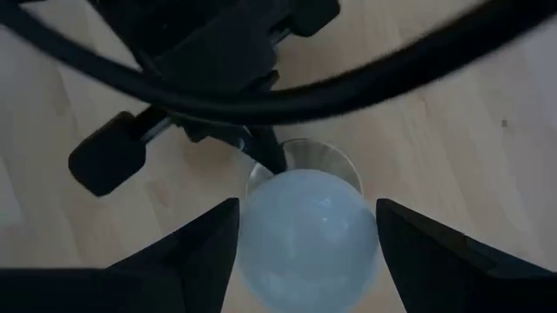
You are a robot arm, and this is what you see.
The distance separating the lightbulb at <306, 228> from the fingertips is 0.8 centimetres.
